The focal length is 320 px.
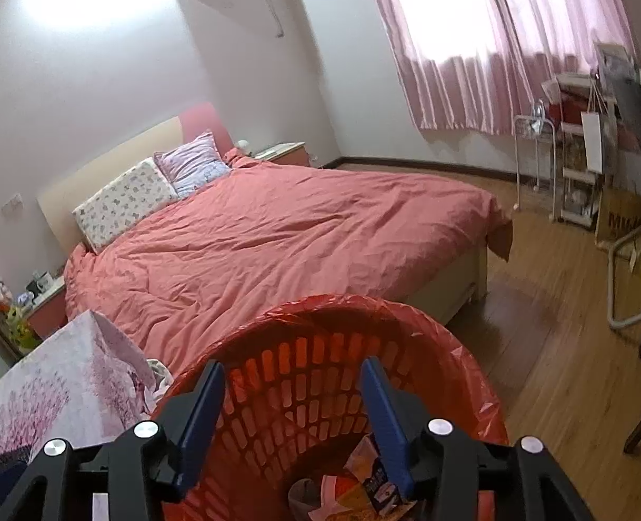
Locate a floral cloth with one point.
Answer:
(48, 394)

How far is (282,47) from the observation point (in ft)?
8.080

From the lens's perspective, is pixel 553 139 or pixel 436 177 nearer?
pixel 436 177

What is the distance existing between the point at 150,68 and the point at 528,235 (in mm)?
2673

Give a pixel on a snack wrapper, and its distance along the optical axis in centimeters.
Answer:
(363,510), 29.5 centimeters

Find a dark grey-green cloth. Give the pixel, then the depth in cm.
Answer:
[303,500], 33.9 cm

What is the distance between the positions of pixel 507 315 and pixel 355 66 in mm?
2315

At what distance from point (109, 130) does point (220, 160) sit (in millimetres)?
862

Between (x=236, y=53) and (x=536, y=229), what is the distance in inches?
98.57

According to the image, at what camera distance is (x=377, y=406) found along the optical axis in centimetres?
9.0

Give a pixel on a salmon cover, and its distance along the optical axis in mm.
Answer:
[273, 247], 1009 mm

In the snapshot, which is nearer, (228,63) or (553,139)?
(553,139)

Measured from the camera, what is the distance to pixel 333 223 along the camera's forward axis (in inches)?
40.41

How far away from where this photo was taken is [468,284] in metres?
1.098

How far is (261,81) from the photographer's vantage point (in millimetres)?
2443

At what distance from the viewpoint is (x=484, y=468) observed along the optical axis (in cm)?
5.9

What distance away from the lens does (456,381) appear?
198mm

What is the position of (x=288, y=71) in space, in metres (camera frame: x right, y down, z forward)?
(-0.258, -1.707, 2.566)

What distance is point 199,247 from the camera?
3.969 ft

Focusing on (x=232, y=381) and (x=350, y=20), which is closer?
(x=232, y=381)

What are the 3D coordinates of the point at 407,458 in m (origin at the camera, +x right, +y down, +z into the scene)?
(0.021, 0.046, 0.064)

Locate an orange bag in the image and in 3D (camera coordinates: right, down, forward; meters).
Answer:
(332, 357), at (0.013, 0.099, 0.323)

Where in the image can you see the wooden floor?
(558, 341)
